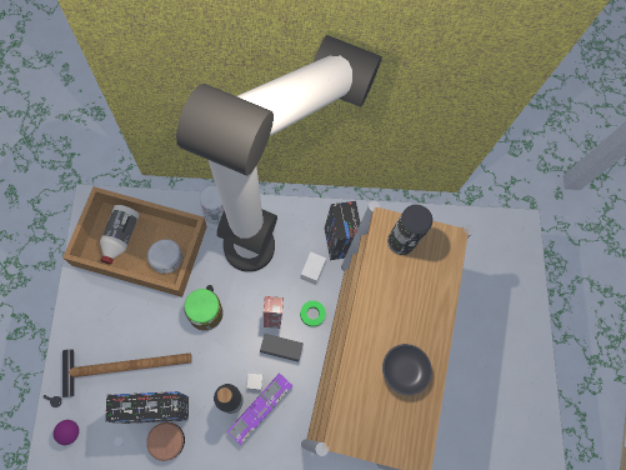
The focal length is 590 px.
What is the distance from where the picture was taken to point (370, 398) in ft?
3.38

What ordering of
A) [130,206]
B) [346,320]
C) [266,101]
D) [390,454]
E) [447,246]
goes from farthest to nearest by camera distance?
[130,206] → [346,320] → [447,246] → [390,454] → [266,101]

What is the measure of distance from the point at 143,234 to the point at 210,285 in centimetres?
23.4

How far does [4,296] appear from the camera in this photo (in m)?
2.19

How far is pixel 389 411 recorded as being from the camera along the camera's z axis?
102.6 cm

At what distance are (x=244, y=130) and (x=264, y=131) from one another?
0.169ft

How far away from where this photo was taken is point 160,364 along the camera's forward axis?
1.43 metres

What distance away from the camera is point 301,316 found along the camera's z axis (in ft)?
4.92

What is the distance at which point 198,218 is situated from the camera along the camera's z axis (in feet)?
4.93

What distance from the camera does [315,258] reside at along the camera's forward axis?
152.2 cm

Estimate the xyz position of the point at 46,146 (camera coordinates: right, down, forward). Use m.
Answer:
(-1.095, -0.363, 2.396)

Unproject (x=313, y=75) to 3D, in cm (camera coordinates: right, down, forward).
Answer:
(0.0, -27.3, 100.8)

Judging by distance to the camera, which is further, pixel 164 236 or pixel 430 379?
pixel 164 236

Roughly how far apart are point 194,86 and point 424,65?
674 mm

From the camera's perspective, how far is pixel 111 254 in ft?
4.86

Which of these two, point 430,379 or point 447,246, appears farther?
point 447,246

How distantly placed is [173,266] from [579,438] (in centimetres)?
163.6
